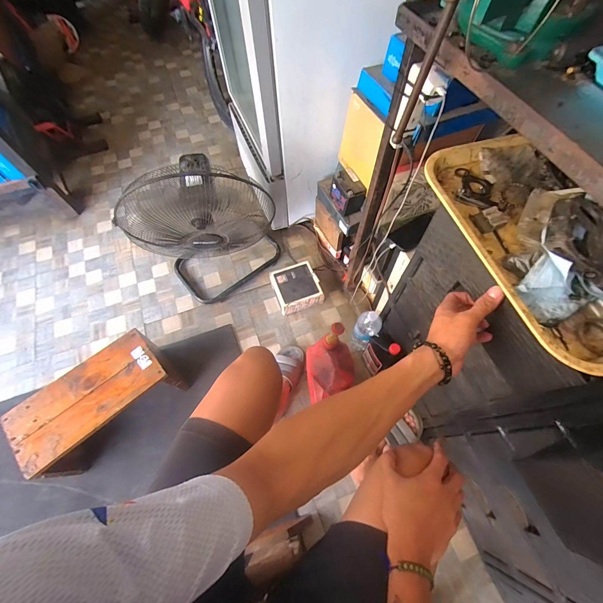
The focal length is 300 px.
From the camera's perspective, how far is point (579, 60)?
14.83 inches

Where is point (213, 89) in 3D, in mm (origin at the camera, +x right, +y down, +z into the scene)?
(-503, -1210, 1695)

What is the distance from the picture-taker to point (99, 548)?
0.185 meters

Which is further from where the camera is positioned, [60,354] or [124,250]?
[124,250]

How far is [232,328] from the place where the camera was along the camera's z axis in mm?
1173

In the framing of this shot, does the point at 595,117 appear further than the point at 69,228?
No

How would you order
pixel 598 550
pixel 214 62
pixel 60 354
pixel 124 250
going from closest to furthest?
pixel 598 550
pixel 60 354
pixel 124 250
pixel 214 62

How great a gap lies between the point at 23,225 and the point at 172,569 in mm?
1701

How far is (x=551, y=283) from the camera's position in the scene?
1.122ft

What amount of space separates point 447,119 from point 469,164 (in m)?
0.373

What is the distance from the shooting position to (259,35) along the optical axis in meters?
0.708

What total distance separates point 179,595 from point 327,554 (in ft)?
1.163

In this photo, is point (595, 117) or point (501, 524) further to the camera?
point (501, 524)

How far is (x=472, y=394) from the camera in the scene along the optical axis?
0.647m

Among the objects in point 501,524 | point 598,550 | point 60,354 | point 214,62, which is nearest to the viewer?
point 598,550

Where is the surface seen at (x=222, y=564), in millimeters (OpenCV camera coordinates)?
(-63, 210, 238)

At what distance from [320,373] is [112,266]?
1.068 m

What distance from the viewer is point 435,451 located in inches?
19.10

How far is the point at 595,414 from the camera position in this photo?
1.321 feet

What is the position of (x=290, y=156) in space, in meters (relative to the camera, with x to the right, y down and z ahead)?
(-0.037, -0.507, 1.041)

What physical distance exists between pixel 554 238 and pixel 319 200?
0.935 metres

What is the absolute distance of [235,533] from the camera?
0.812 ft

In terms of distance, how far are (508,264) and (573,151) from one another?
131 mm
